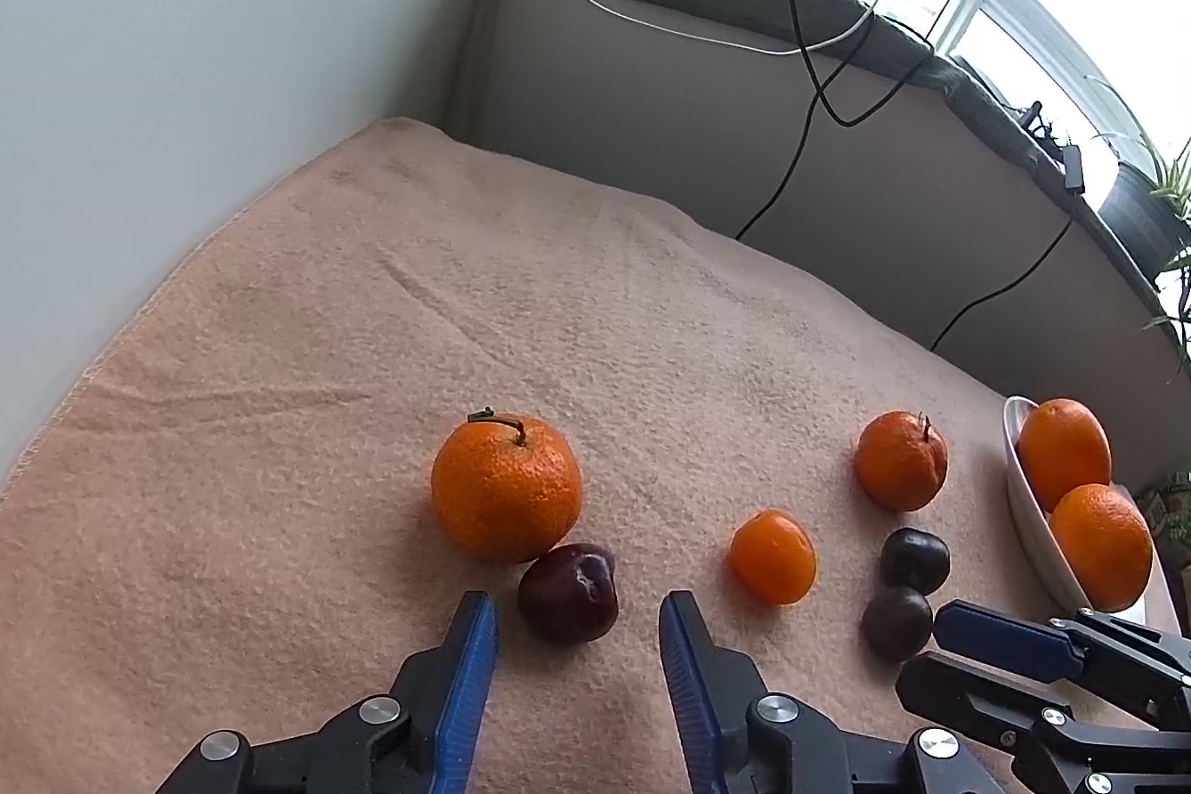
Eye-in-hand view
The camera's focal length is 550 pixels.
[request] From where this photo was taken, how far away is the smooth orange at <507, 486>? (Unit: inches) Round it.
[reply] Roughly 5 inches from the viewpoint.
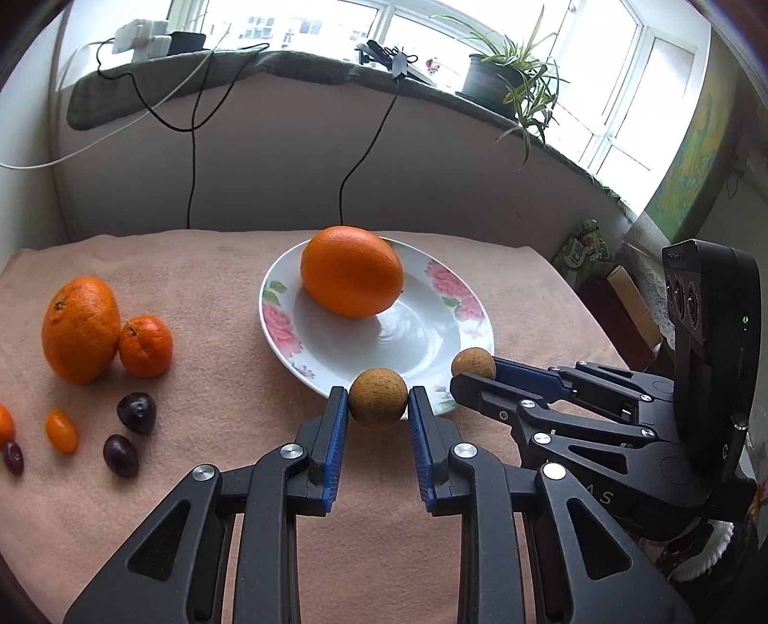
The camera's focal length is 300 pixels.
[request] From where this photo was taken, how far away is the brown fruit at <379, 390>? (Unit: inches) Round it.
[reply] Roughly 4 inches from the viewpoint.
